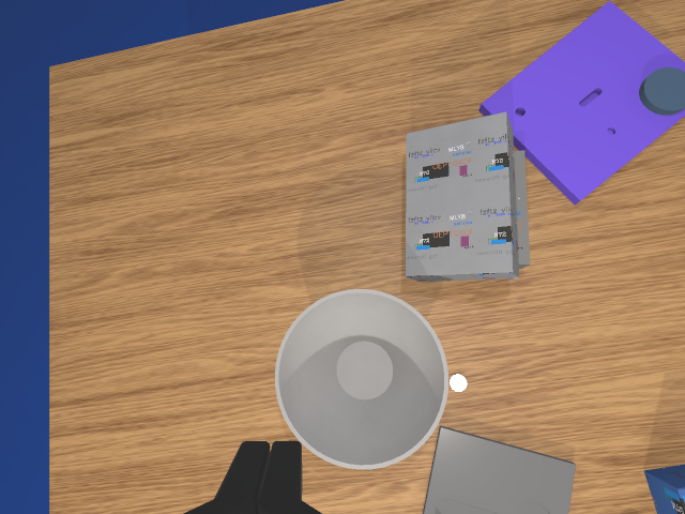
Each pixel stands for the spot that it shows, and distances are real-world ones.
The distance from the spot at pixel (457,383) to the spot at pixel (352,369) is 4.3 inches.
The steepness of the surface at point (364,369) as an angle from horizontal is 0 degrees.
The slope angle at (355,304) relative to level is 57 degrees.
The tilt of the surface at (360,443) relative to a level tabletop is 56 degrees.
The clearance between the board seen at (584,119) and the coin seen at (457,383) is 8.8 inches.
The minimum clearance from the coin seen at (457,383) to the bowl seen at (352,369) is 1.8 inches.
